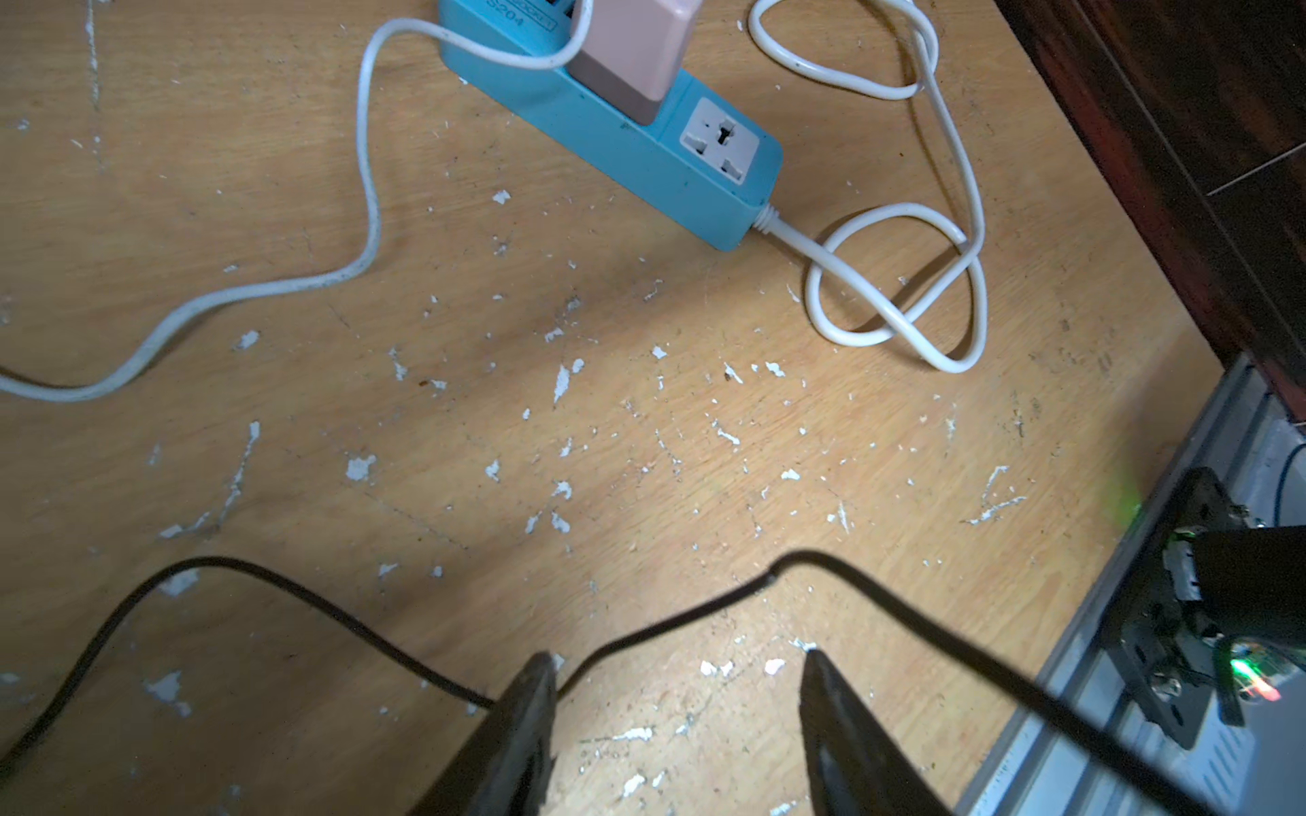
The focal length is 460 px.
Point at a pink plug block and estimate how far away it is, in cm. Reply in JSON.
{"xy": [630, 49], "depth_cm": 17.0}
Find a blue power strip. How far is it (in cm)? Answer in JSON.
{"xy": [637, 141], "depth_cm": 19.9}
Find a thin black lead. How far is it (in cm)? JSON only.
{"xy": [283, 583], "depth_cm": 13.5}
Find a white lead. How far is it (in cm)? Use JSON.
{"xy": [368, 177], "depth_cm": 16.7}
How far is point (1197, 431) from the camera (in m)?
0.38
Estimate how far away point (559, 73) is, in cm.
18.6
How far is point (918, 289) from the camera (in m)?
0.28
